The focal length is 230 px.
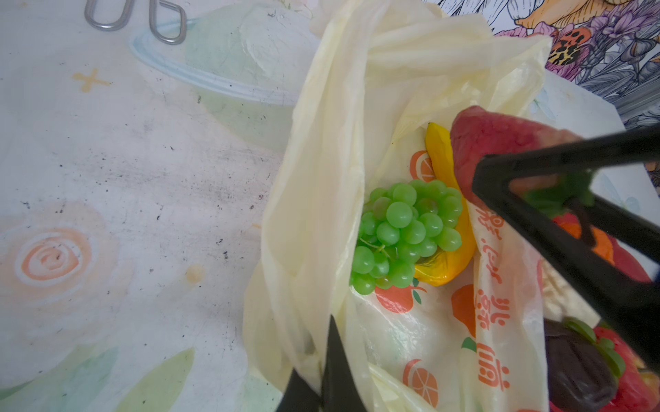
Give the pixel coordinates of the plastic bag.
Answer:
[321, 178]

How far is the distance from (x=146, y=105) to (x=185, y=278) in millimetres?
140

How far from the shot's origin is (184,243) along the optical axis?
0.173 m

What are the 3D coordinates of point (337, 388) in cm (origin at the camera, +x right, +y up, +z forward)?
(0.4, -4.6, 6.0)

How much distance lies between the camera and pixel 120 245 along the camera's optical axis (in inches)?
6.30

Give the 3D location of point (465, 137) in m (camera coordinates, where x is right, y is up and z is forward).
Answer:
(0.080, 0.032, 0.129)

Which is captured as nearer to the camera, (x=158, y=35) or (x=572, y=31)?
(x=158, y=35)

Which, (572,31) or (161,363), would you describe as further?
(572,31)

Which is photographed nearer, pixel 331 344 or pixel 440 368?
pixel 331 344

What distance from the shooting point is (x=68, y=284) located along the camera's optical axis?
145mm

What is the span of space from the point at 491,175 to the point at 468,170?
1.7 centimetres

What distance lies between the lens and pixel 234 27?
10.03 inches

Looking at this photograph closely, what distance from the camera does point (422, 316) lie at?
21.6 centimetres

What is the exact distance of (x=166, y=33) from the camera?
0.225m

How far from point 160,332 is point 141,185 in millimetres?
100

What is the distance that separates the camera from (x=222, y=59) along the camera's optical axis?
236mm

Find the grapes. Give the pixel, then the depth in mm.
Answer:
[403, 232], 182 mm

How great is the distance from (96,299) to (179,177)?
90 mm

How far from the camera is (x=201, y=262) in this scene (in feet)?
0.566
